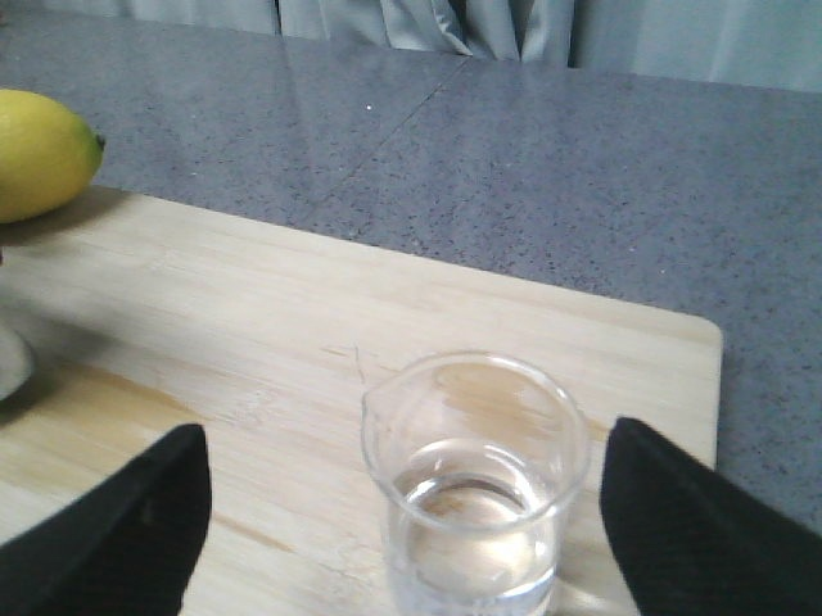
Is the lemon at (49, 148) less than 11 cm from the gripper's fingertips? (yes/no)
No
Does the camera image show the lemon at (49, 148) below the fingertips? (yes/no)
No
